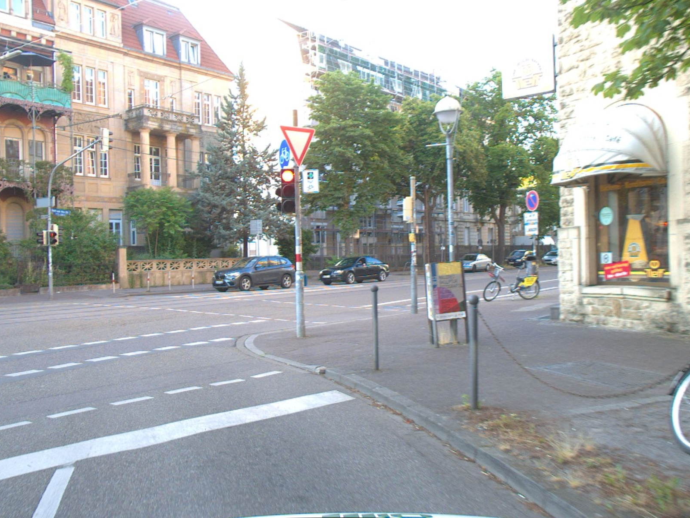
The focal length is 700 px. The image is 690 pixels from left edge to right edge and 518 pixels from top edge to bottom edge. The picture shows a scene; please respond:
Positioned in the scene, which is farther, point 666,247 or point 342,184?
point 342,184

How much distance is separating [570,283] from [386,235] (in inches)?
2095

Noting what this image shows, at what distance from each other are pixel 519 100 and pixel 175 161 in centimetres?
3342

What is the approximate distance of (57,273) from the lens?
33.7m

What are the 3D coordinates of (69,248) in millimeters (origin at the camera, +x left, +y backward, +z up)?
(14165, -35731, 504)

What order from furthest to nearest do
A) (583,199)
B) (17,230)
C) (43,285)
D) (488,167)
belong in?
(488,167) > (17,230) > (43,285) > (583,199)

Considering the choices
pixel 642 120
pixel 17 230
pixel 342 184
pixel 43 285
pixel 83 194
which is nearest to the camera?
pixel 642 120

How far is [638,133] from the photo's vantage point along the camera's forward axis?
1049cm

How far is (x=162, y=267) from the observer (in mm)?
37661

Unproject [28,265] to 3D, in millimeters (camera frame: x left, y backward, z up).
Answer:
(16205, -35516, -309)

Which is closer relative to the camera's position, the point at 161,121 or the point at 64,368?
the point at 64,368

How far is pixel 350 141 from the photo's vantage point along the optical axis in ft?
142

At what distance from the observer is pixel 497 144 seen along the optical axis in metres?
60.5

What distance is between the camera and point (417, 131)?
52.0m

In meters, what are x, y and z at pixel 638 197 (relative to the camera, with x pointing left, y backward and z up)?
(-6.25, -14.88, 1.26)

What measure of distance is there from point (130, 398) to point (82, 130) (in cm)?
3628

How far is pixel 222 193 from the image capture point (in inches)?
1650

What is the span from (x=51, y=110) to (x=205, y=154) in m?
12.8

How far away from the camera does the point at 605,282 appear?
12.0m

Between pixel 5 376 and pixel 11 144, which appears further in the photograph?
pixel 11 144

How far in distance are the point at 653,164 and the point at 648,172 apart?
14 centimetres

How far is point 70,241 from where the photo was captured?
120 ft

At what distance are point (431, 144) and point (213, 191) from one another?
16920 millimetres
